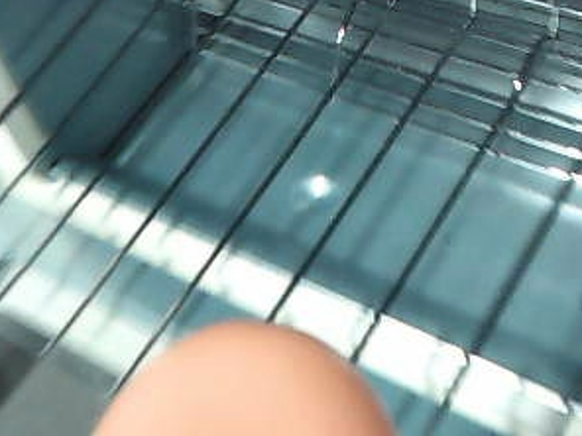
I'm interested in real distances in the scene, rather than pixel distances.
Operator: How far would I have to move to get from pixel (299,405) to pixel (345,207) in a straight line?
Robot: 213 millimetres
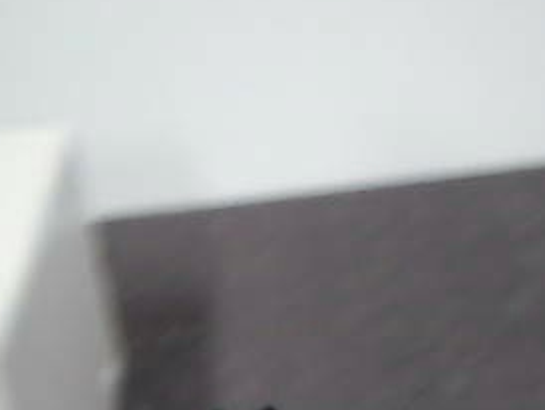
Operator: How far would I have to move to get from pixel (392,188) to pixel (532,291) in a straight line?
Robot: 193 millimetres
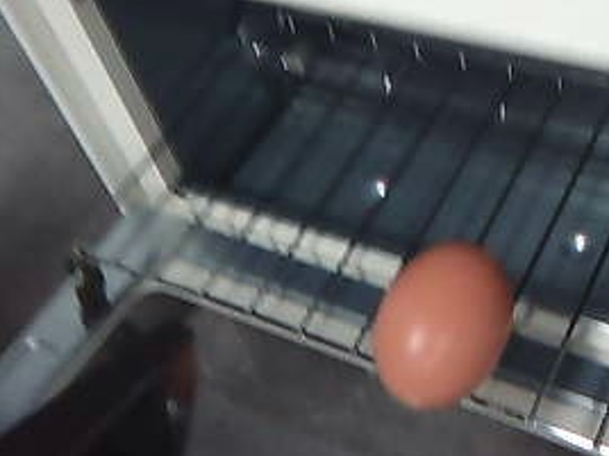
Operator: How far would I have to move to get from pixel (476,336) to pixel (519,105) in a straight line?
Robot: 166 millimetres
